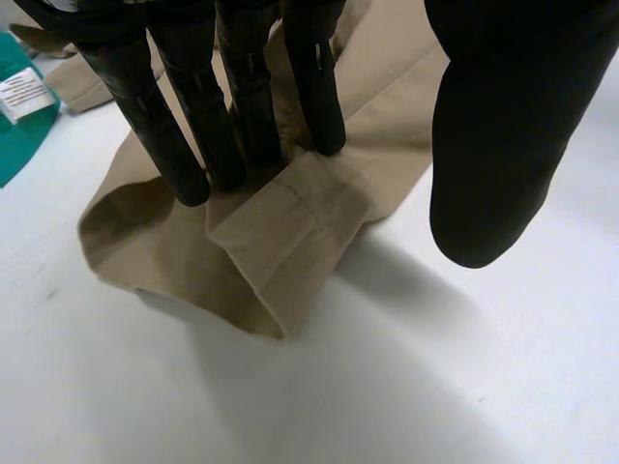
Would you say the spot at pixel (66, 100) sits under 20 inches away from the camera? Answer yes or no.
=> Yes
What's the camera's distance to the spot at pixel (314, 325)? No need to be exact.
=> 6 inches
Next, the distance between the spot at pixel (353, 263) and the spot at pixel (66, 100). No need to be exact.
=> 11 inches
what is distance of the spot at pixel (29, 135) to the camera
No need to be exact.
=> 11 inches
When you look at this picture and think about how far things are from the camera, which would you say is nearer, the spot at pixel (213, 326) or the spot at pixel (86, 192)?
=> The spot at pixel (213, 326)
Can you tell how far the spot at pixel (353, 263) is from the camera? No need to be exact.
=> 7 inches
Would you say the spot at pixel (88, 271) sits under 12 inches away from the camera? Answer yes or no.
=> Yes
